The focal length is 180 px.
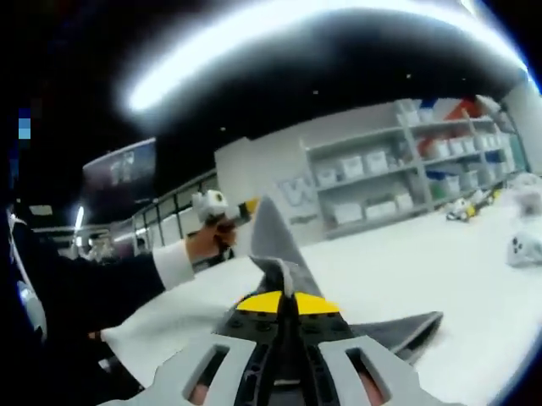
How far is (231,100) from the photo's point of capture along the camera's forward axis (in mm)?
2196

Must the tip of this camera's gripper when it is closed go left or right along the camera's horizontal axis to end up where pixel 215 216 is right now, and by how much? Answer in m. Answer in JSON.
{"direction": "left", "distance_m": 0.173}

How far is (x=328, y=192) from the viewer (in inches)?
109.79

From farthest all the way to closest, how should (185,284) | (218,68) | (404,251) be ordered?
1. (218,68)
2. (185,284)
3. (404,251)

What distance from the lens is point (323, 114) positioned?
2.86 metres

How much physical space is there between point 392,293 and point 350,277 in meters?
0.17

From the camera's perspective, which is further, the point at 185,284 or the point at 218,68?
the point at 218,68

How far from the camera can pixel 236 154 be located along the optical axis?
312.3 cm

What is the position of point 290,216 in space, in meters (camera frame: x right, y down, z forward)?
(0.112, 0.101, 3.014)

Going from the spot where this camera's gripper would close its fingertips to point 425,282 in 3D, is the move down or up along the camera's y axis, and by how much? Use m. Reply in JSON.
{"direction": "down", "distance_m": 0.092}

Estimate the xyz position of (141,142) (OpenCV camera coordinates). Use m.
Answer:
(-0.775, -0.373, 0.698)

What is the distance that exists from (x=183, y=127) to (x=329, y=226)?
2.83m

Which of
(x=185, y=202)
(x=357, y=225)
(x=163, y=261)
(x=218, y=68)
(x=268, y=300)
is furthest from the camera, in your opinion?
(x=185, y=202)

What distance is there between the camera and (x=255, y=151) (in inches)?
124.13

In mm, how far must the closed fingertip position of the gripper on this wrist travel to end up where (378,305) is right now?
249

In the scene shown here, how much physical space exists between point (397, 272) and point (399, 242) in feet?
1.04

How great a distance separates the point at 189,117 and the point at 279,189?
194.3 cm

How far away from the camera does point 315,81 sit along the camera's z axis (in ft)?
6.86

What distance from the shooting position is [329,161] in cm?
276.9

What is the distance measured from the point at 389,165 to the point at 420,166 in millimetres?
685

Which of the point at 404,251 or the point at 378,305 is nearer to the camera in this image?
the point at 378,305

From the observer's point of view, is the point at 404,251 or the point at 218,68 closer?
the point at 404,251

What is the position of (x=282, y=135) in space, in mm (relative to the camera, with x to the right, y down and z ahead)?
(-17, -1357, 3051)

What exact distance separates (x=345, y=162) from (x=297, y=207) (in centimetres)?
116.2

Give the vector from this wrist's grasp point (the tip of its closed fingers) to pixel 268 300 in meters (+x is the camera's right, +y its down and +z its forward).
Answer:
(-0.020, 0.000, -0.027)

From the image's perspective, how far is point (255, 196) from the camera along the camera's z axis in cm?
308.0

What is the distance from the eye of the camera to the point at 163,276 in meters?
0.34
